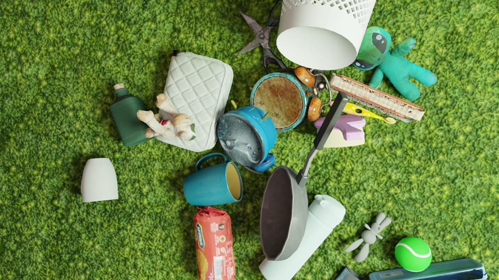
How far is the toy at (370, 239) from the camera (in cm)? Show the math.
Opposite edges: (389, 217), (354, 259)
Physical span ≈ 11.0 cm
Span in the image = √((389 − 354)² + (259 − 217)²) = 55 px
Focal length ≈ 360 px
Distance from the camera = focal length × physical span / span in the image = 360 × 11.0 / 55 = 72.0 cm
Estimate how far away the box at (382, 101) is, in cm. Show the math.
Opposite edges: (328, 80), (422, 117)
Physical span ≈ 19.4 cm
Span in the image = √((422 − 328)² + (117 − 80)²) = 101 px
Distance from the camera = focal length × physical span / span in the image = 360 × 19.4 / 101 = 69.1 cm
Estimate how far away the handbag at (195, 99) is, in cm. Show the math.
Opposite edges: (205, 56), (181, 148)
Physical span ≈ 19.6 cm
Span in the image = √((205 − 181)² + (148 − 56)²) = 95 px
Distance from the camera = focal length × physical span / span in the image = 360 × 19.6 / 95 = 74.3 cm
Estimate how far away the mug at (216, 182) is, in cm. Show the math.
Opposite edges: (183, 183), (242, 183)
Physical span ≈ 12.3 cm
Span in the image = 242 − 183 = 59 px
Distance from the camera = focal length × physical span / span in the image = 360 × 12.3 / 59 = 75.1 cm
